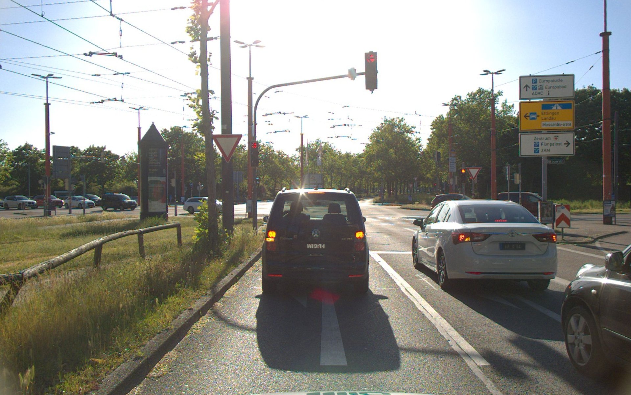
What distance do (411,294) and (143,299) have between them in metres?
3.96

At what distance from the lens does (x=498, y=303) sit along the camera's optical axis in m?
7.72

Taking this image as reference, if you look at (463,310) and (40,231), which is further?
(40,231)

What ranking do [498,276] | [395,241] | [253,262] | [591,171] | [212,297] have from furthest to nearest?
[591,171] > [395,241] > [253,262] > [498,276] > [212,297]

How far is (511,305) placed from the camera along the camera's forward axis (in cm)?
753

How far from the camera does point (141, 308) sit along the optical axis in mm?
5869

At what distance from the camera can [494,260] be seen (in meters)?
8.10

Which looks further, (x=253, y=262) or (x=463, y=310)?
(x=253, y=262)

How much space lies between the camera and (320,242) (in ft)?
26.2

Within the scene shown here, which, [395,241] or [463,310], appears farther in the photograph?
[395,241]

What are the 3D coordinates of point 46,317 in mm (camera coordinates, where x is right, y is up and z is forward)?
(-2564, -1094, 4955)

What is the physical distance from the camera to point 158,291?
7.30 m

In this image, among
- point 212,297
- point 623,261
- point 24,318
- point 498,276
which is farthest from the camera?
point 498,276

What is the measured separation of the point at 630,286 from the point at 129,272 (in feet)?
22.2

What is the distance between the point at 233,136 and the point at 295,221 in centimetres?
561

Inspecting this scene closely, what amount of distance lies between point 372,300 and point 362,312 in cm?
67

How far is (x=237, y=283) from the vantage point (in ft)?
30.2

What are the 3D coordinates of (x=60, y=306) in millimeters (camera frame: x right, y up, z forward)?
(-2694, -1105, 5506)

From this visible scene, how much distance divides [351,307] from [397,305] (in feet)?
2.17

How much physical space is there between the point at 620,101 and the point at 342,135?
142ft

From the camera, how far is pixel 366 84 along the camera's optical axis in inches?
669

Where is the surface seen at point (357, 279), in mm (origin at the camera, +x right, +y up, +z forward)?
(552, -1220, 7998)

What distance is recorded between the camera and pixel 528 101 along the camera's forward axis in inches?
883
